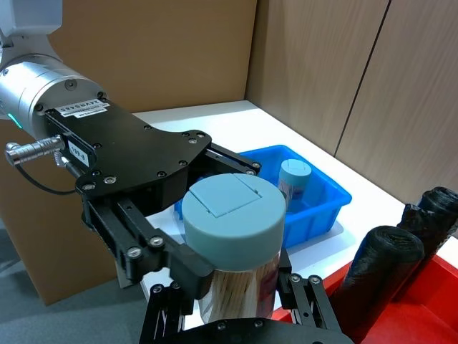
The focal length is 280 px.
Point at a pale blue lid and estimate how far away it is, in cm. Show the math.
Pixel: (232, 211)
Opposite edges: (184, 222), (283, 222)
Apparent span = 283 - 184 = 99 px
Real span ≈ 4.2 cm
Distance from the camera = focal length × real span / apparent span = 280 × 4.2 / 99 = 11.9 cm
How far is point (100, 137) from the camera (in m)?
0.161
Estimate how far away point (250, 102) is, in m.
0.902
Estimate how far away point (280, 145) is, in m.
0.535
